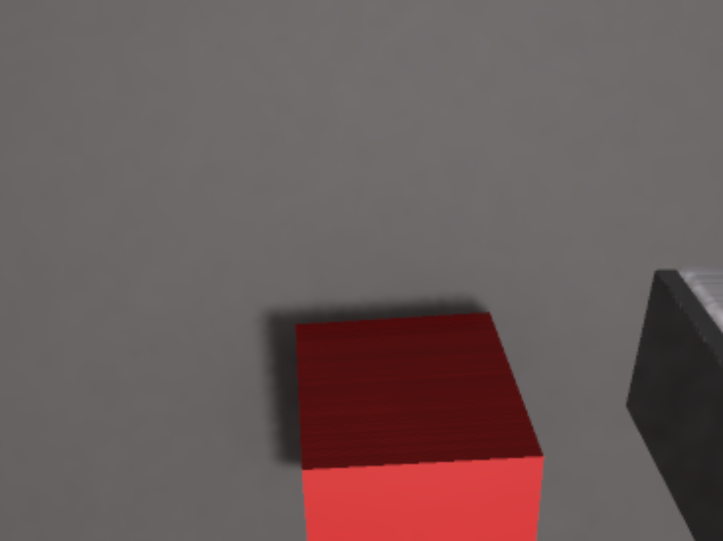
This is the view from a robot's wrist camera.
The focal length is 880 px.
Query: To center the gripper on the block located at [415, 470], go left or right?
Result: right
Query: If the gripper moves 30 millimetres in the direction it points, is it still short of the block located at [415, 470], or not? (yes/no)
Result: Yes.
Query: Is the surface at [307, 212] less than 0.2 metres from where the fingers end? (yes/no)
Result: Yes.
